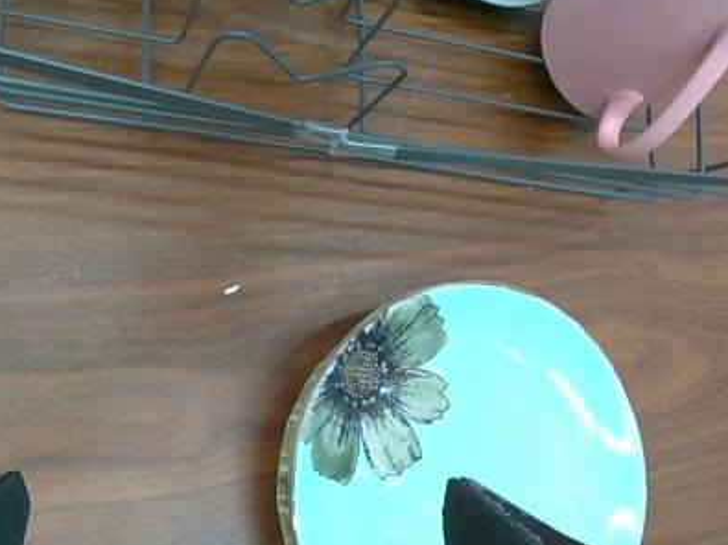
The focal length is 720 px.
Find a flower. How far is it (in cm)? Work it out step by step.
Pixel: (376, 387)
Endpoints: (337, 479), (434, 306)
Span in the image = √((434 - 337)² + (479 - 306)²) = 198 px
Actual span ≈ 9.6 cm
Depth = focal length · actual span / span in the image = 720 · 9.6 / 198 = 34.9 cm
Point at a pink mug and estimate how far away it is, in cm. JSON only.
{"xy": [647, 28], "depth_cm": 33.9}
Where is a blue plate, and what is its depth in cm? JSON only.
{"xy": [470, 378], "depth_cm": 36.7}
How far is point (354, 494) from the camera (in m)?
0.343
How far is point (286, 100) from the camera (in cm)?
36.6
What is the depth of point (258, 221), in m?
0.358
